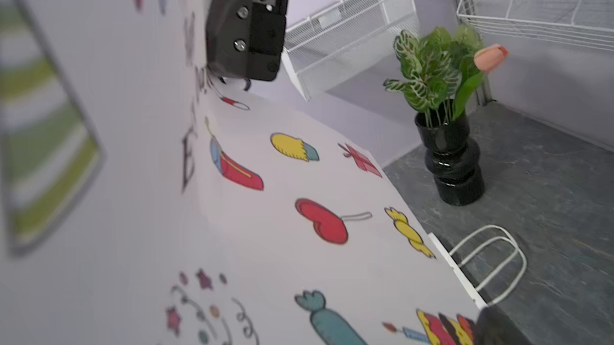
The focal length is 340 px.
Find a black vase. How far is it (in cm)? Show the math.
Pixel: (451, 160)
Endpoints: (425, 163), (479, 149)
Span in pixels = sqrt((479 - 425)**2 + (163 - 149)**2) = 56 px
Actual span ~ 10.1 cm
Depth = focal length * actual span / span in pixels = 340 * 10.1 / 56 = 61.3 cm
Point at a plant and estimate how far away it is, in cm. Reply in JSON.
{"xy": [438, 68], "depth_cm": 55.3}
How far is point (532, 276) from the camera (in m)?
0.507
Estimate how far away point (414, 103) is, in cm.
57.0
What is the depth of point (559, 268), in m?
0.499
